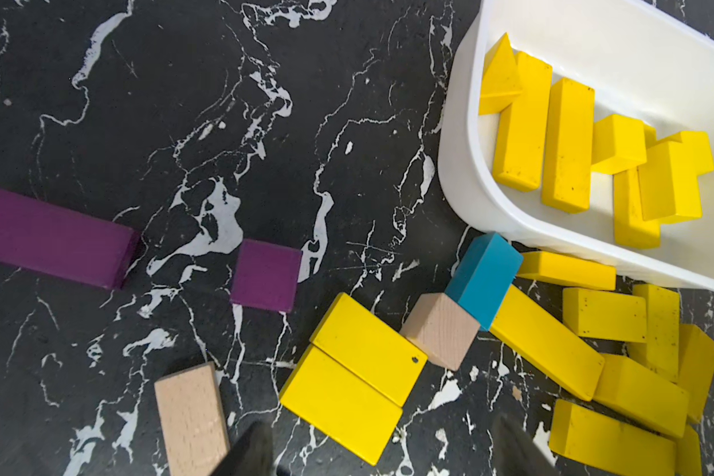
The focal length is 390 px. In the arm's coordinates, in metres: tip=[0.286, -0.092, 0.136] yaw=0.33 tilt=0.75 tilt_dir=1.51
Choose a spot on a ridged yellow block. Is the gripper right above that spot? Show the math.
Ridged yellow block: pixel (522, 128)
Where the gripper would land: (314, 374)
Error right in the picture ≈ 0.134 m
Error up in the picture ≈ 0.144 m
Picture right, in the arm's axes = (cos(yaw), sin(yaw)) = (cos(0.33), sin(0.33)) = (0.946, 0.324)
Picture up, in the arm's axes = (-sin(yaw), cos(yaw)) = (-0.324, 0.946)
Move = error right * picture right + error up * picture up = 0.134 * (0.946, 0.324) + 0.144 * (-0.324, 0.946) = (0.080, 0.180) m
Goal = tip + move = (0.286, -0.092) + (0.080, 0.180) = (0.366, 0.088) m
Distance to move = sqrt(0.080^2 + 0.180^2) = 0.197 m
Lined up (within 0.02 m)? 0.197 >= 0.02, so no
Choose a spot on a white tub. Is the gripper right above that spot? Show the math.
White tub: pixel (663, 75)
Where the gripper would land: (314, 374)
Error right in the picture ≈ 0.250 m
Error up in the picture ≈ 0.191 m
Picture right, in the arm's axes = (cos(yaw), sin(yaw)) = (cos(0.33), sin(0.33)) = (0.946, 0.324)
Picture up, in the arm's axes = (-sin(yaw), cos(yaw)) = (-0.324, 0.946)
Move = error right * picture right + error up * picture up = 0.250 * (0.946, 0.324) + 0.191 * (-0.324, 0.946) = (0.175, 0.262) m
Goal = tip + move = (0.286, -0.092) + (0.175, 0.262) = (0.461, 0.170) m
Distance to move = sqrt(0.175^2 + 0.262^2) = 0.315 m
Lined up (within 0.02 m)? 0.315 >= 0.02, so no
